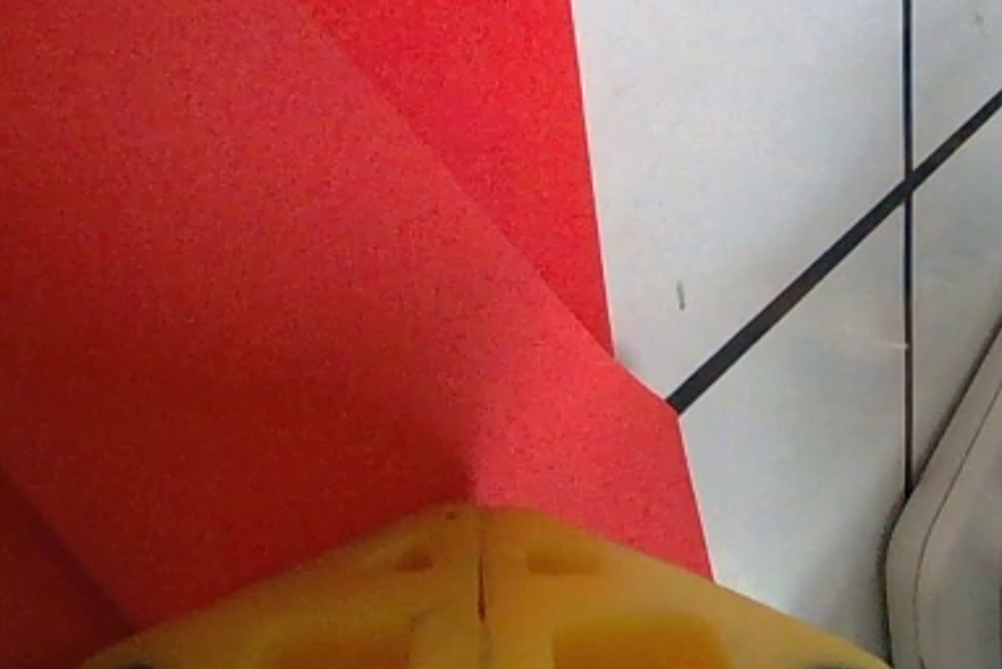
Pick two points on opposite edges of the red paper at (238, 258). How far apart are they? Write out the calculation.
True size ≈ 3.7 cm
Opposite edges: (8, 467), (397, 115)
Size in the image = sqrt((397 - 8)^2 + (467 - 115)^2) = 525 px
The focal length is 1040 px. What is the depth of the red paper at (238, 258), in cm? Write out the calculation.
Distance from the camera = focal length * true size / size in the image = 1040 * 3.7 / 525 = 7.3 cm
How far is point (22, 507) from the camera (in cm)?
6.4
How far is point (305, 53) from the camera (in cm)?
7.5
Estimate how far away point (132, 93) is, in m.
0.07
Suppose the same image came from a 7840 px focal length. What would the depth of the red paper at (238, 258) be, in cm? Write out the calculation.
Distance from the camera = focal length * true size / size in the image = 7840 * 3.7 / 525 = 55.3 cm
